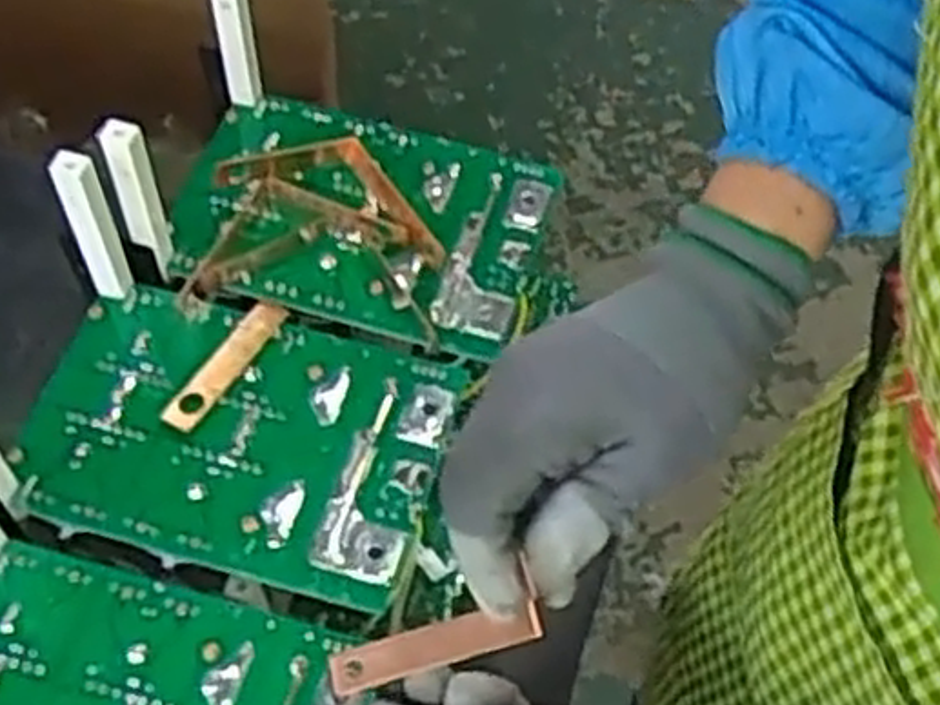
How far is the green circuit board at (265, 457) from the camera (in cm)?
51.0
